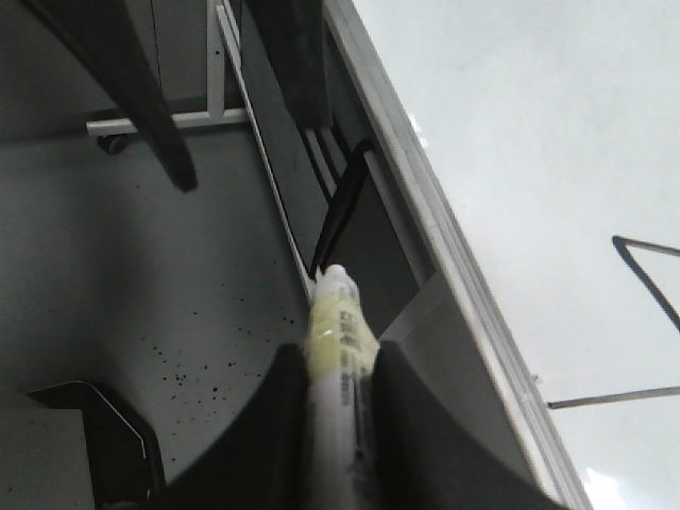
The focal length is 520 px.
Please compare the spot at pixel (490, 34) and the spot at pixel (36, 124) and say which is nearer to the camera.

The spot at pixel (490, 34)

Please compare the spot at pixel (338, 465) and the spot at pixel (34, 288) and say which is nearer to the camera.

The spot at pixel (338, 465)

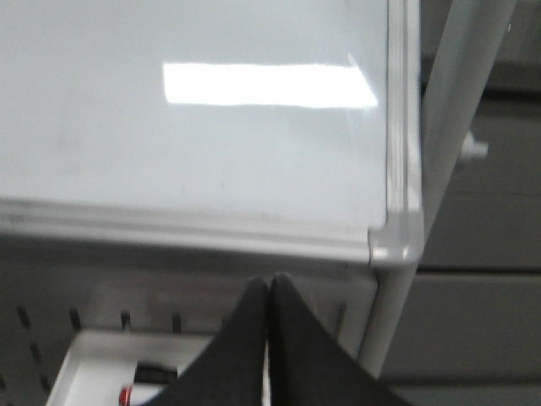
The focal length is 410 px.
Please compare the spot at pixel (390, 24) and the spot at pixel (129, 215) and say which is nearer to the camera.

The spot at pixel (129, 215)

